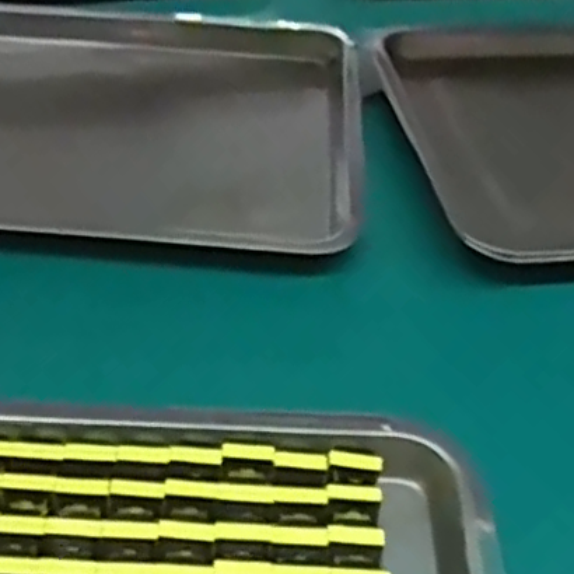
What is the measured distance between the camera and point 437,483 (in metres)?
0.396

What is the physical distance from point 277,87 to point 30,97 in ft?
0.653

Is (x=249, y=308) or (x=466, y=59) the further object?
(x=466, y=59)

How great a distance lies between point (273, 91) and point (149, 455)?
40.0 centimetres

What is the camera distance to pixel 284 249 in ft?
1.721

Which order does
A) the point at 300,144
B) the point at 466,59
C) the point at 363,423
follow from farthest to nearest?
the point at 466,59, the point at 300,144, the point at 363,423

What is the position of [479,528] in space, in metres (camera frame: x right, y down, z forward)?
(0.088, 0.111, 0.380)

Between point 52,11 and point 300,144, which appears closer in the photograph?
point 300,144

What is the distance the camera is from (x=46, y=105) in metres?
0.639

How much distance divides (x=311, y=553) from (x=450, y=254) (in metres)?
0.261

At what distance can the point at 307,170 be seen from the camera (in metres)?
0.618

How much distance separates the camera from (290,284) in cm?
53.5

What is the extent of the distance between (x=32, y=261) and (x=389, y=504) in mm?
261

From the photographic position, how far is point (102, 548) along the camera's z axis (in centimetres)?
34.4

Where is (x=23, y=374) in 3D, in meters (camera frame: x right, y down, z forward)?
(-0.164, 0.054, 0.504)

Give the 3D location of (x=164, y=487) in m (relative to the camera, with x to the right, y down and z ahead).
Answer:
(-0.056, 0.092, 0.369)

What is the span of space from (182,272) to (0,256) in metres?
0.113

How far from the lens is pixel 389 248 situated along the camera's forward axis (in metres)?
0.549

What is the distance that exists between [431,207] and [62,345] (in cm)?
25.7

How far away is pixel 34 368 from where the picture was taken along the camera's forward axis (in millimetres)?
507

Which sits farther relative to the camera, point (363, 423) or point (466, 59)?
point (466, 59)

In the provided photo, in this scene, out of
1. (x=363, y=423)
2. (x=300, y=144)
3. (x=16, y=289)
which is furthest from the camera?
(x=300, y=144)

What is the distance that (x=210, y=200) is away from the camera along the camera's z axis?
22.24 inches
